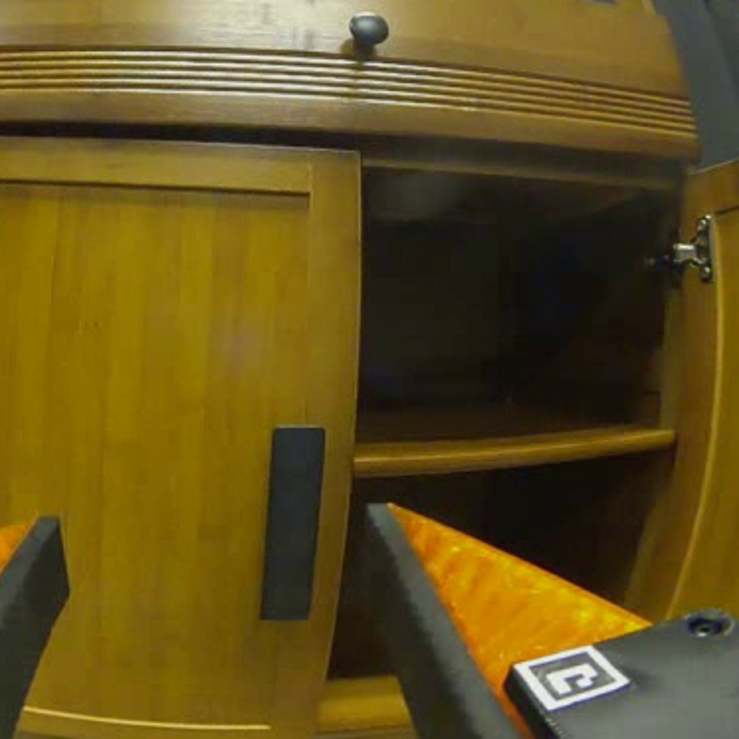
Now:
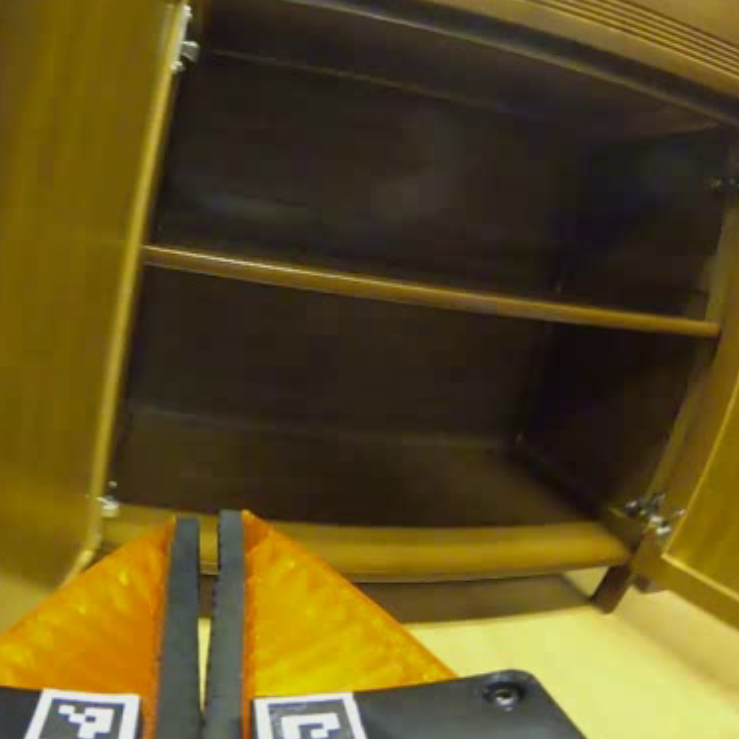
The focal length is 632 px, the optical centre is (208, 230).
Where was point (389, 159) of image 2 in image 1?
hidden
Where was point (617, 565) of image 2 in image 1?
hidden
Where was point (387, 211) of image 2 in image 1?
hidden
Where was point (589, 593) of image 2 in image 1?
hidden
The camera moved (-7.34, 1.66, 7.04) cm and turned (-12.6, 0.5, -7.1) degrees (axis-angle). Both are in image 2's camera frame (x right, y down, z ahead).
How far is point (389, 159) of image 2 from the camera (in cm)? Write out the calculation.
In image 1: hidden, so can't triangulate
Depth ≈ 75.1 cm
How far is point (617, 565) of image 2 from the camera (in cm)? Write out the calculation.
In image 1: hidden, so can't triangulate
Depth ≈ 47.1 cm
